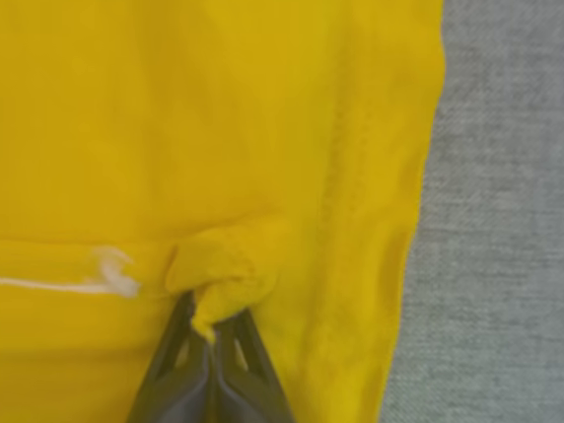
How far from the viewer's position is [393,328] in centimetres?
9.5

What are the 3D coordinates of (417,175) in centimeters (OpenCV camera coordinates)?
(2.4, -0.6, 9.6)

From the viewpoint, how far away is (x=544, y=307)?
3.94 inches

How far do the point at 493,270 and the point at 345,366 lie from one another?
33mm

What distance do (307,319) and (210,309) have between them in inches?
0.72

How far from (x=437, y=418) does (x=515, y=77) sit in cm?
6.6

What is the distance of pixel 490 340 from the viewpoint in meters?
0.099

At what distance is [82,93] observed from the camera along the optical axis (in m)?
0.087

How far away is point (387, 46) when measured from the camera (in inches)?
3.70

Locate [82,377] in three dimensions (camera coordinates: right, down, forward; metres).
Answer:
(-0.037, 0.031, 0.085)

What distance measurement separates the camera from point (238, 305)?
0.086 metres

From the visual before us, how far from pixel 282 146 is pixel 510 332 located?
0.184 ft

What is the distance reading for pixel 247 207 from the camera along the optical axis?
90 mm

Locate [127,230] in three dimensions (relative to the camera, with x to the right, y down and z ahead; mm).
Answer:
(-28, 3, 87)

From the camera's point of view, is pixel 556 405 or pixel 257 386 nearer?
pixel 257 386

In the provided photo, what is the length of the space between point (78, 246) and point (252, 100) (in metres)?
0.042

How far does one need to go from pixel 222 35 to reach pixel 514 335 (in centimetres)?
7.8

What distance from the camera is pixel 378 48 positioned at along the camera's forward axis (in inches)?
3.68

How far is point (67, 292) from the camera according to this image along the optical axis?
3.33 inches
